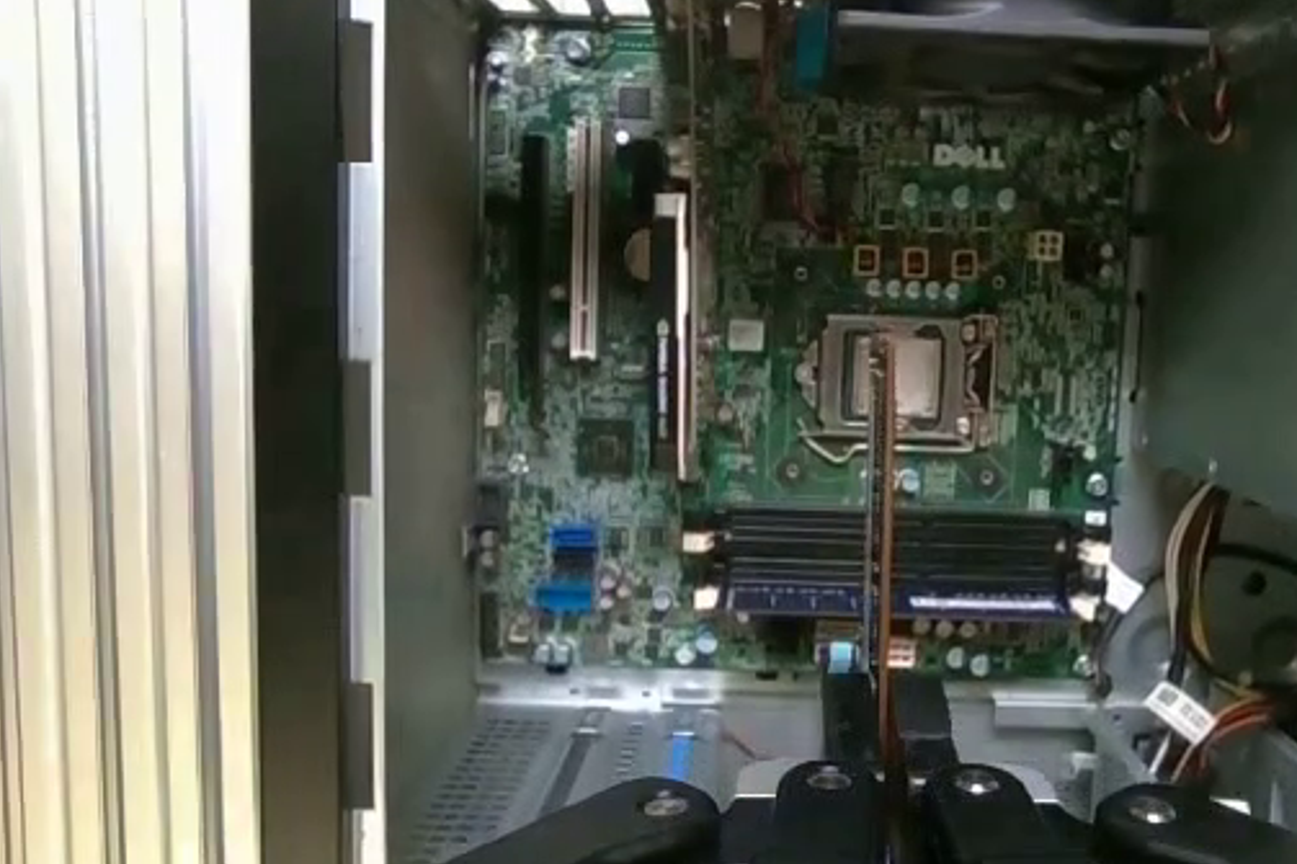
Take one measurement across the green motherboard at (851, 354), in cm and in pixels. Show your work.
Real size ≈ 24.3 cm
Edge pixels: (484, 344), (1120, 363)
Apparent size = √((1120 − 484)² + (363 − 344)²) = 636 px
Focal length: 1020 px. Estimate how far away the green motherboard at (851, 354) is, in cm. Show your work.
Distance = focal length × real size / apparent size = 1020 × 24.3 / 636 = 39.0 cm
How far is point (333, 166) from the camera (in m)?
0.227
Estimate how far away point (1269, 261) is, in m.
0.294
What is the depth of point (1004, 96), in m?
0.318
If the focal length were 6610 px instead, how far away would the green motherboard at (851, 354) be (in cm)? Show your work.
Distance = focal length × real size / apparent size = 6610 × 24.3 / 636 = 252.6 cm
